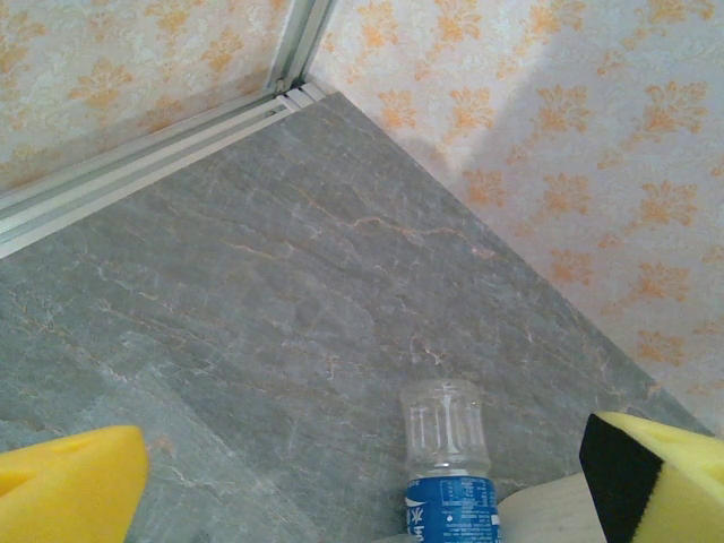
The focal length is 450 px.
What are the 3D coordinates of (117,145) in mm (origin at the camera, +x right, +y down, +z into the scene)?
(-240, -127, 442)

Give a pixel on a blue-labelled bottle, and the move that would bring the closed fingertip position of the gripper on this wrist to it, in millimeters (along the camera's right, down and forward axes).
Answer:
(449,481), offset (63, 108, 209)

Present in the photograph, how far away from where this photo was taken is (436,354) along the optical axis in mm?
427

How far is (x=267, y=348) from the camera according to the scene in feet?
1.168

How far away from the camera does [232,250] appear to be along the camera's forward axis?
387 mm

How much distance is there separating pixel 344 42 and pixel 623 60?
30.4 cm

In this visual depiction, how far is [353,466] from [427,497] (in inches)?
2.44

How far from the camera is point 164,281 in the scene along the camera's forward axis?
0.347 metres

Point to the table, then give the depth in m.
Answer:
(227,284), 0.369 m

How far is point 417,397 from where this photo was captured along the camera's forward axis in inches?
13.69

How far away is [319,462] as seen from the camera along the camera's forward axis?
329 mm

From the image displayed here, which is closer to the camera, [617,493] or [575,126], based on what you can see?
[617,493]

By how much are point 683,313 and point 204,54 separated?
58.8cm

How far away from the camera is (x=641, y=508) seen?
0.244 feet

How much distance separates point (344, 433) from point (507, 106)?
1.221ft

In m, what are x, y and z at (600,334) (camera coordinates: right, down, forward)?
(0.306, 0.078, 0.556)

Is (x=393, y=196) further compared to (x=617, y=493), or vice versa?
(x=393, y=196)

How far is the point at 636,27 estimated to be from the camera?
383 mm

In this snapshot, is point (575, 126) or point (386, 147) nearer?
point (575, 126)
